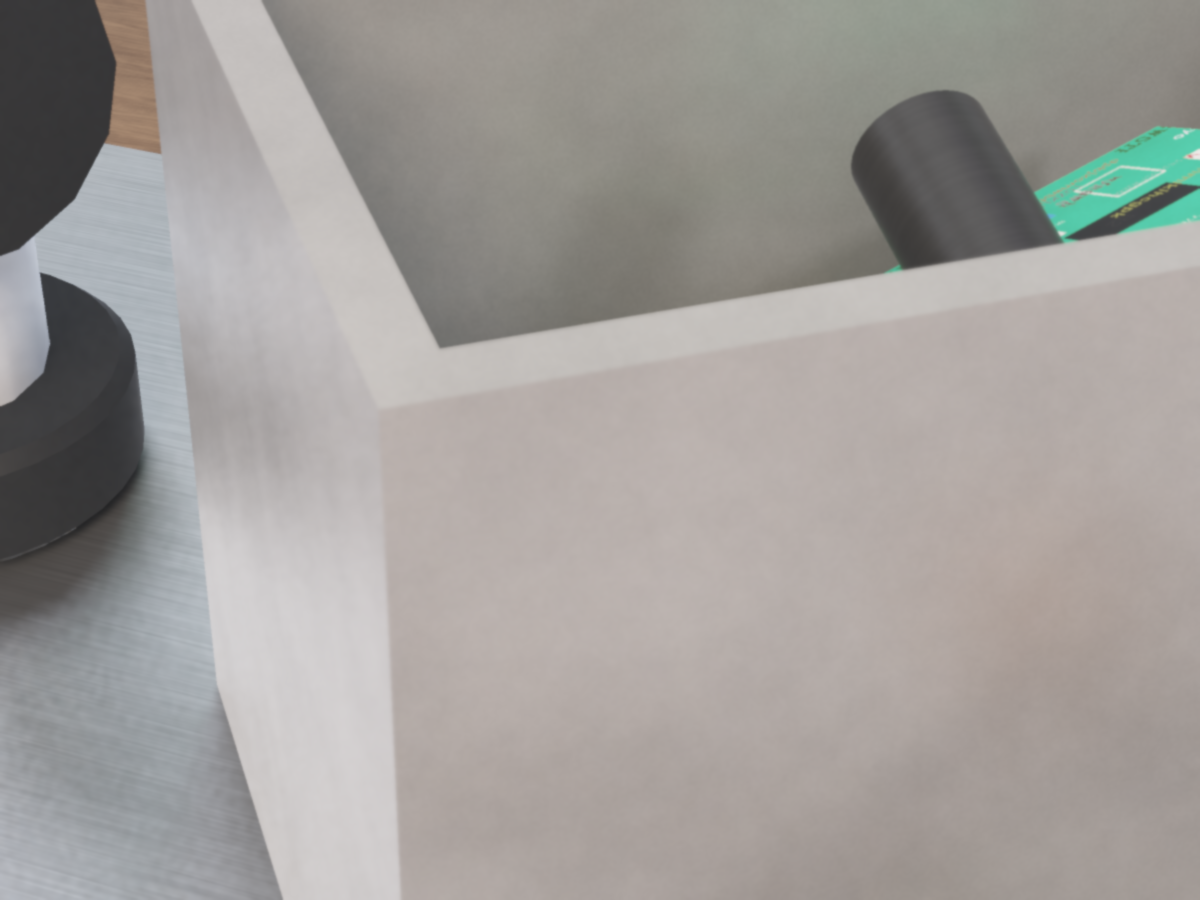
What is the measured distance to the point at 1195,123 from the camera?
58.1cm

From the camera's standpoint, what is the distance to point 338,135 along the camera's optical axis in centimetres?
50.3

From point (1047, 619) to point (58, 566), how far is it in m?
0.335

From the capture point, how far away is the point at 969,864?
1.359ft

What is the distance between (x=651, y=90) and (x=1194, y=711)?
195 millimetres

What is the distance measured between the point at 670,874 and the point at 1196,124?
28.2 centimetres

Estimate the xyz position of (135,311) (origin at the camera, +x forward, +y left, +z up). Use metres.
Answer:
(0.739, 0.149, 0.044)

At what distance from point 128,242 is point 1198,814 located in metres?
0.459

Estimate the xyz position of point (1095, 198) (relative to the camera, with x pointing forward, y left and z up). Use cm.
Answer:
(50.5, -10.8, 5.5)

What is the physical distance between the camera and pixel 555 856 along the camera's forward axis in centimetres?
37.7

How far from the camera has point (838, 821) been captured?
0.396 meters

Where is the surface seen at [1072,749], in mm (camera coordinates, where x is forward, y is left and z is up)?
(405, -83, -53)

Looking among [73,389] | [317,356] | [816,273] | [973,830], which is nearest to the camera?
[317,356]

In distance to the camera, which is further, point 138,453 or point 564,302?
point 138,453

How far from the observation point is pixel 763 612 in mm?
361

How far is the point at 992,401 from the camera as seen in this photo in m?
0.351

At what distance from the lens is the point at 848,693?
1.240 ft

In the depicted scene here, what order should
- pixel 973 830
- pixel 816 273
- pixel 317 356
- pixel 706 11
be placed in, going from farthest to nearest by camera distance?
pixel 816 273
pixel 706 11
pixel 973 830
pixel 317 356

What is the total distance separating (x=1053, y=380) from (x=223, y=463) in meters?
0.209

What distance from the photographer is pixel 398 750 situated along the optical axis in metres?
0.352

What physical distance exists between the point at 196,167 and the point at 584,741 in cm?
15.5

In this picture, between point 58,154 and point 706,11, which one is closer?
point 706,11

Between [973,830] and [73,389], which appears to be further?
[73,389]
